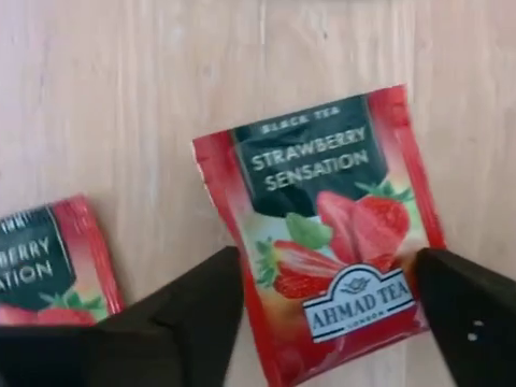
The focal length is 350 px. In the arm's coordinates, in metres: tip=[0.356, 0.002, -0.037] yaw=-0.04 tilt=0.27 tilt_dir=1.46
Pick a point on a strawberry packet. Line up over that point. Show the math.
Strawberry packet: pixel (313, 172)
Where the gripper would land: (331, 251)
Offset right in the picture ≈ -0.007 m
Offset up in the picture ≈ 0.026 m
Picture right, in the arm's axes = (cos(yaw), sin(yaw)) = (cos(-0.04), sin(-0.04)) = (0.999, -0.040)
Picture up, in the arm's axes = (-sin(yaw), cos(yaw)) = (0.040, 0.999)
Move = offset right · picture right + offset up · picture up = -0.007 · (0.999, -0.040) + 0.026 · (0.040, 0.999) = (-0.006, 0.026) m
Goal = tip + move = (0.356, 0.002) + (-0.006, 0.026) = (0.350, 0.028) m
Distance to move = √((-0.006)² + 0.026²) = 0.027 m
Already lined up (within 0.02 m)? 0.027 ≥ 0.02, so no
